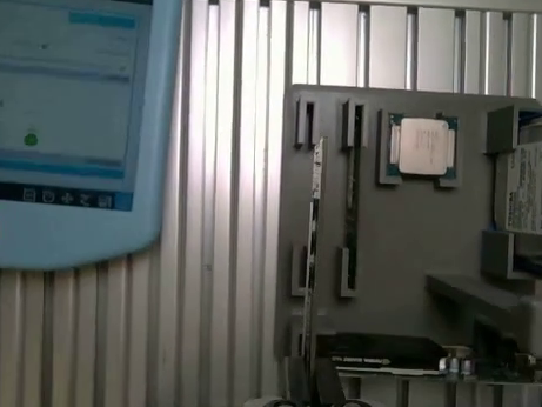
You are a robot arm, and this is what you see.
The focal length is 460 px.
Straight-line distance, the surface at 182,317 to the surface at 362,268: 0.145 m.
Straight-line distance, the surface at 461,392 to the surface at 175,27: 0.362 m.
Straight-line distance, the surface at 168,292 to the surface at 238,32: 0.212 m.
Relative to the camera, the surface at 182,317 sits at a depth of 0.362 m.
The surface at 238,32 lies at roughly 0.367 m from the camera.
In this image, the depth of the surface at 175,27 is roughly 0.331 m.
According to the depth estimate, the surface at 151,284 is 0.362 m from the camera.
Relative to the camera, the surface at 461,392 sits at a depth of 0.377 m.
